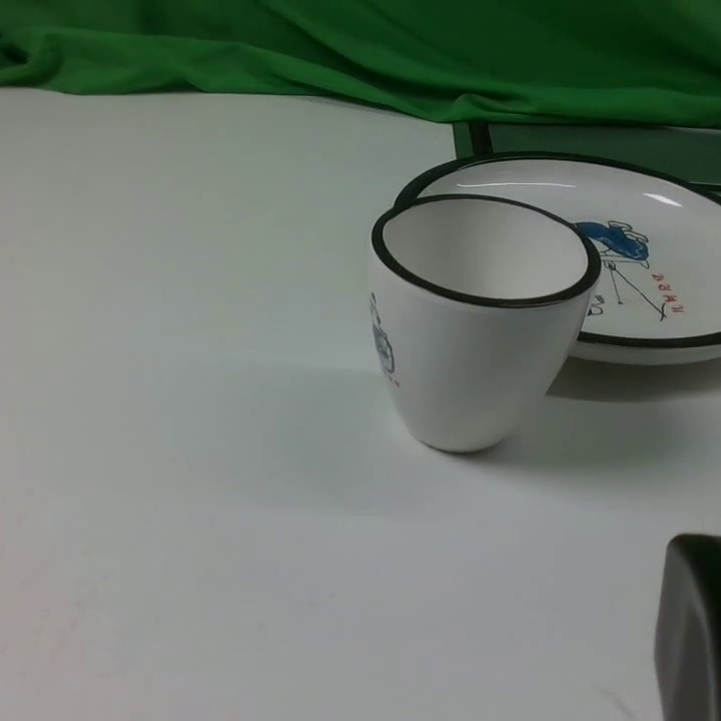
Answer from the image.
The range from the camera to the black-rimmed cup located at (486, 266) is 33.6 cm.
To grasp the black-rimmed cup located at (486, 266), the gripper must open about 6.7 cm.
